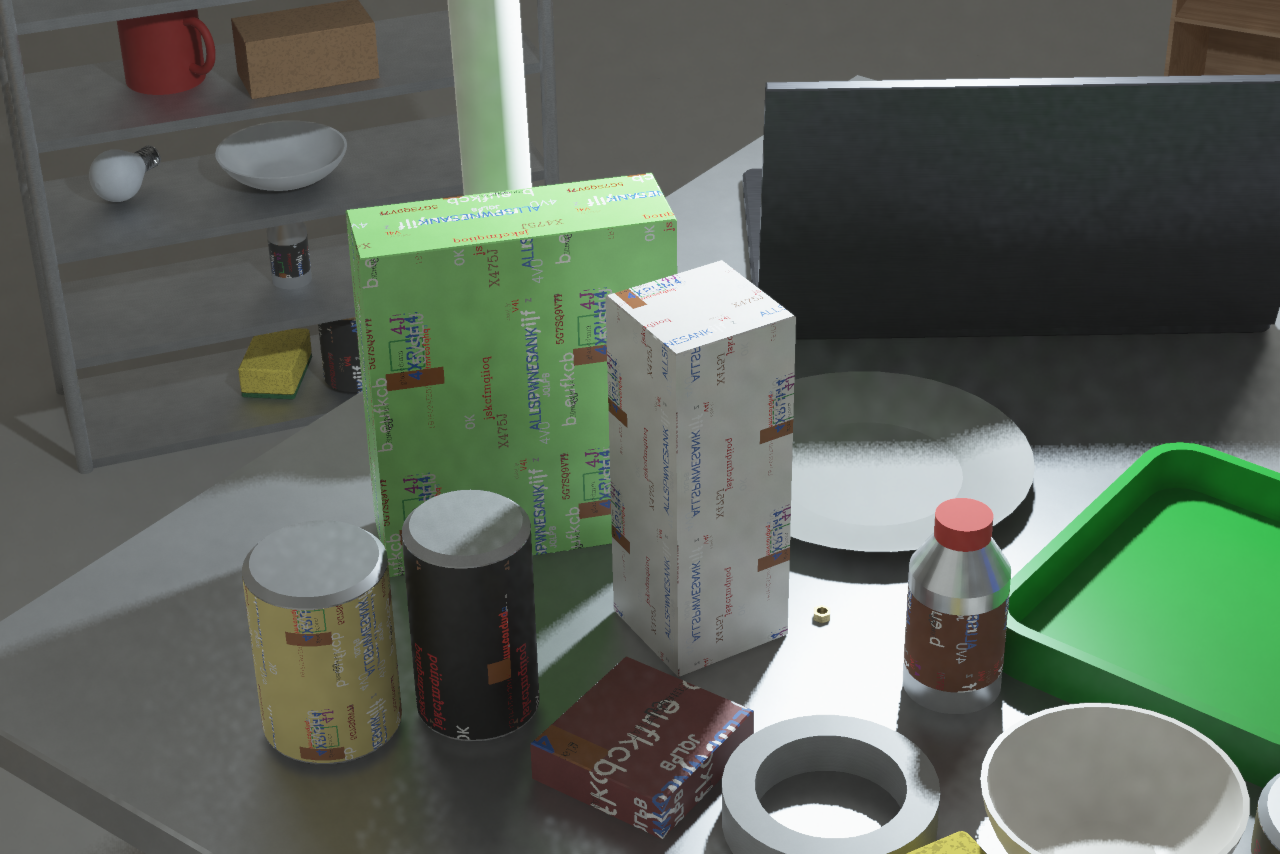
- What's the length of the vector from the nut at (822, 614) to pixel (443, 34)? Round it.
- 1.5 metres
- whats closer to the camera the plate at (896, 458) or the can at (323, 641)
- the can
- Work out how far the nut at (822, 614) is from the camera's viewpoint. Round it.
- 1.3 metres
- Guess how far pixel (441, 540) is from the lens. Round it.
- 1.2 metres
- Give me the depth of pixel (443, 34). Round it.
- 2.6 metres
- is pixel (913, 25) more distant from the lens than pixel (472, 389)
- yes
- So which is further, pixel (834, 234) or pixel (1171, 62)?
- pixel (1171, 62)
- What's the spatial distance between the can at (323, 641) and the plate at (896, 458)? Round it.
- 0.4 metres
